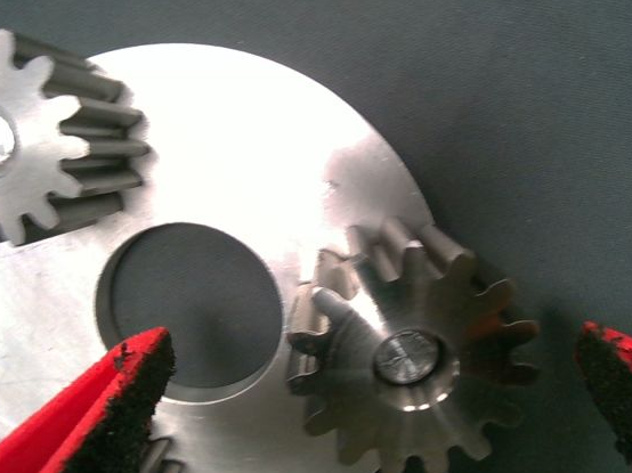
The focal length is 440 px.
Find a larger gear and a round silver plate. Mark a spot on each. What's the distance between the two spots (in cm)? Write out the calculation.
Larger gear: pixel (399, 361), depth ≈ 9.3 cm
Round silver plate: pixel (260, 158), depth ≈ 11.1 cm
Offset in the image plane ≈ 5.6 cm
Depth offset = 11.1 − 9.3 = 1.8 cm
Distance = √(offset in the image plane² + depth offset²) = √(5.6² + 1.8²) = 5.9 cm
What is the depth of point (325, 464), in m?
0.13
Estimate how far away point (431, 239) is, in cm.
9.9
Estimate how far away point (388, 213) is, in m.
0.11
